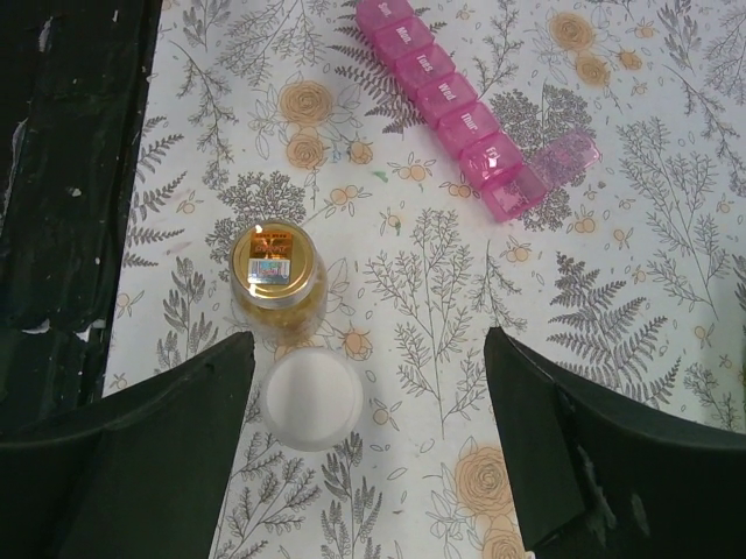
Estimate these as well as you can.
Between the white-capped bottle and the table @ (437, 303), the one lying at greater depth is the table.
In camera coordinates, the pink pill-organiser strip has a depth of 325 millimeters.
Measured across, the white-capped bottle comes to 46 millimeters.
